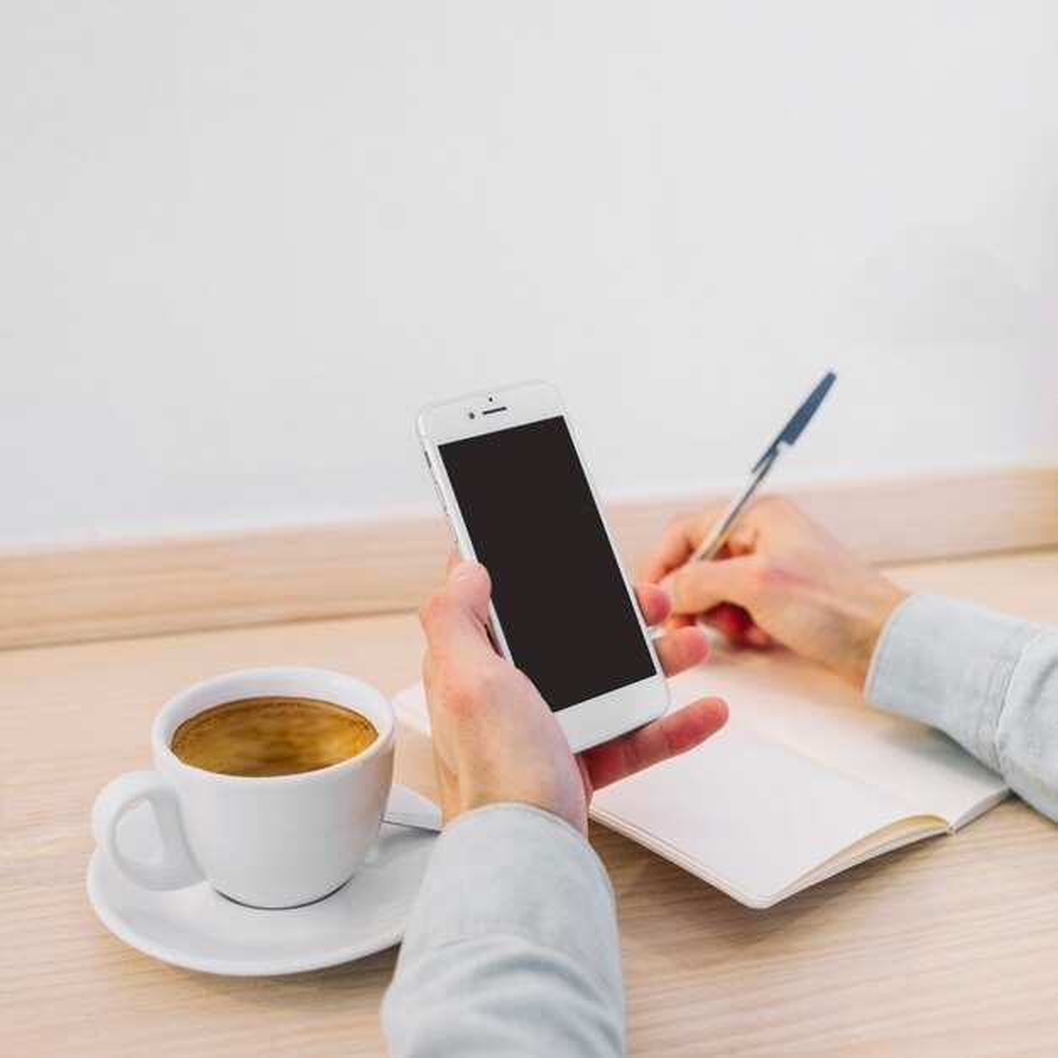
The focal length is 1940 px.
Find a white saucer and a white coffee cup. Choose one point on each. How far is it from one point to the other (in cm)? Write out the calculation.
White saucer: at (254, 928), depth ≈ 67.8 cm
White coffee cup: at (257, 810), depth ≈ 66.3 cm
Offset across the image ≈ 4.4 cm
Depth offset = 67.8 - 66.3 = 1.5 cm
Straight-line distance = sqrt(offset across the image^2 + depth offset^2) = sqrt(4.4^2 + 1.5^2) = 4.6 cm
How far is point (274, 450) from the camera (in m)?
0.938
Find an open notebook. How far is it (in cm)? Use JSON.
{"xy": [785, 783], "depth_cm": 76.2}
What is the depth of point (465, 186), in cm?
93.2
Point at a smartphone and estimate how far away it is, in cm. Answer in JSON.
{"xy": [545, 558], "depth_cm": 77.0}
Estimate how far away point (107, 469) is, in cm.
90.9
